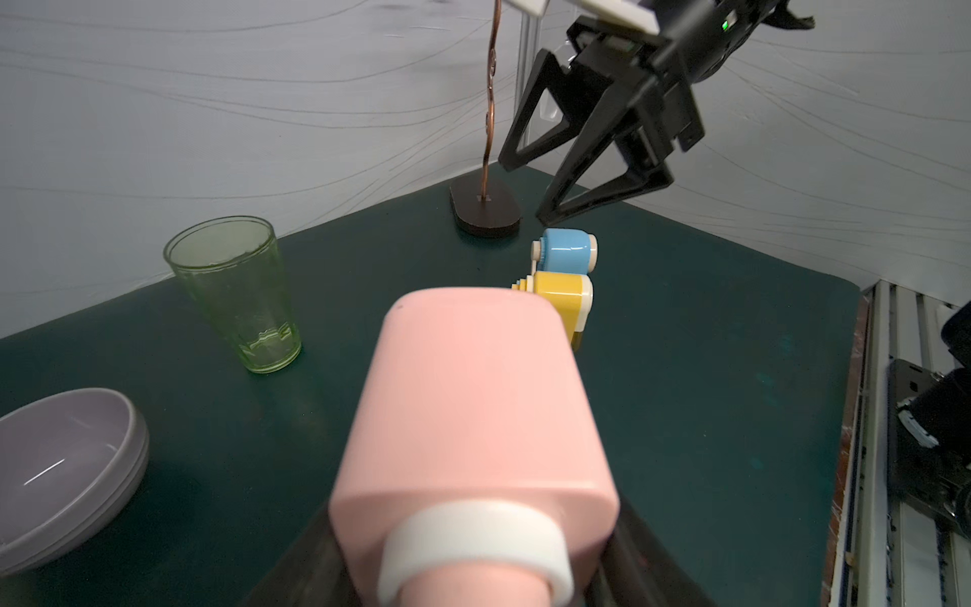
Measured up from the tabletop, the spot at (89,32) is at 25.7 centimeters.
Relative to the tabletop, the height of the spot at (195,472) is 0.0 centimeters.
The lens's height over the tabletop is 29.5 centimeters.
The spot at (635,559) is 22.6 centimeters above the tabletop.
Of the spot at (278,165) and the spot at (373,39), the spot at (278,165) is lower.
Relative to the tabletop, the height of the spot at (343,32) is 25.1 centimeters.
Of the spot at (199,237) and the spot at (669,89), the spot at (669,89) is higher.
